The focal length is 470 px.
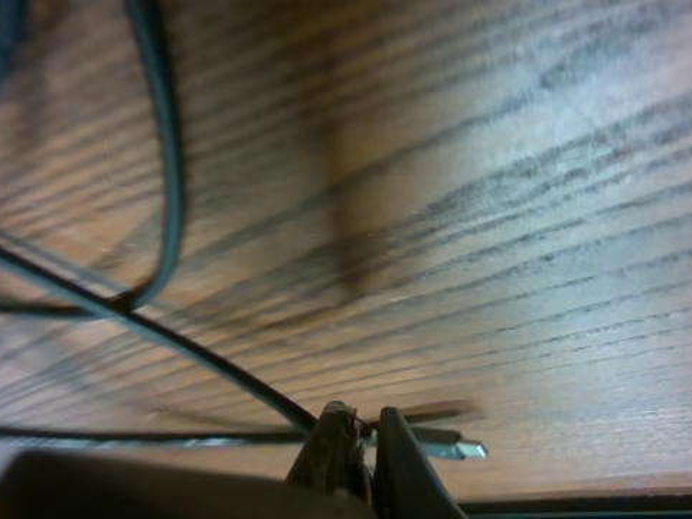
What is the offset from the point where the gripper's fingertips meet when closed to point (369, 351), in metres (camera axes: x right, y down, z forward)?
(0.001, -0.010, 0.030)

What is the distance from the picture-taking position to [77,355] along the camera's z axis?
0.487 ft

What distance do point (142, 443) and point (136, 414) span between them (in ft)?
0.116

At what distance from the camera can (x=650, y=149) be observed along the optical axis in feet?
0.222

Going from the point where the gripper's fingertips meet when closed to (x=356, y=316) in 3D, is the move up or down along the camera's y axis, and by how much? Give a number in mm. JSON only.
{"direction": "up", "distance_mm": 21}

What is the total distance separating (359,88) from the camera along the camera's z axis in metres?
0.068

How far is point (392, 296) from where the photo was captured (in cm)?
10.5

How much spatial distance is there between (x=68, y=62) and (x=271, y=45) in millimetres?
31

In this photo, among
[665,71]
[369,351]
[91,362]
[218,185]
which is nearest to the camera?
[665,71]

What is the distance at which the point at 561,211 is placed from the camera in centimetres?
7.9

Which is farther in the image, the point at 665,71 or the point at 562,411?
the point at 562,411

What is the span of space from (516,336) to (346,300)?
0.042m

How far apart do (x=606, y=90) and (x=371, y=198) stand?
40 mm

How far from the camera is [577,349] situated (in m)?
0.111

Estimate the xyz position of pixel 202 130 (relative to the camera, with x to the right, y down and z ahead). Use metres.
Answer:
(-0.023, -0.021, 0.077)

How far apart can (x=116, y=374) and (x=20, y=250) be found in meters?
0.061

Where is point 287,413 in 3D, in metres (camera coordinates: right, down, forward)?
(-0.019, 0.051, 0.156)

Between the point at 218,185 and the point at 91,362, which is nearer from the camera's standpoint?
the point at 218,185

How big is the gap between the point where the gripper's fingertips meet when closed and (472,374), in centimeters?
4.3

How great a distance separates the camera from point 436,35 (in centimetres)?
6.0

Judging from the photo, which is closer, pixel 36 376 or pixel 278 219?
pixel 278 219

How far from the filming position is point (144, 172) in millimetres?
86

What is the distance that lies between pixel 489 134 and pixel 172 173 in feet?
0.180

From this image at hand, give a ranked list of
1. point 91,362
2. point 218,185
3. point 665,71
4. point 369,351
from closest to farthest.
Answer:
point 665,71, point 218,185, point 369,351, point 91,362

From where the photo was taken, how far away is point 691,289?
9.0 cm

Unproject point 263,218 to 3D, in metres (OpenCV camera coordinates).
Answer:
(-0.016, -0.008, 0.091)

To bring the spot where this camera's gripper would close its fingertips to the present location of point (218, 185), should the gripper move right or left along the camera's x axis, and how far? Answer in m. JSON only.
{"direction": "left", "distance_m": 0.029}
